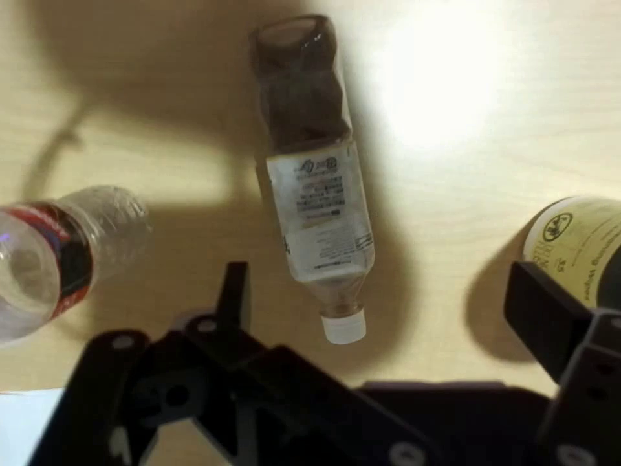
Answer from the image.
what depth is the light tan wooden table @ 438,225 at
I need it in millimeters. 379 millimeters.
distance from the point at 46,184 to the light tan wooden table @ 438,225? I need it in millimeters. 321 millimeters.
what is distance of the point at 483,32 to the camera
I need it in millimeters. 351 millimeters.
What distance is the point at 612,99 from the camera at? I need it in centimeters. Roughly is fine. 36 centimeters.
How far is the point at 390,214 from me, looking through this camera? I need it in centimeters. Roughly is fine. 38 centimeters.
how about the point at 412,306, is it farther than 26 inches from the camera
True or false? False.
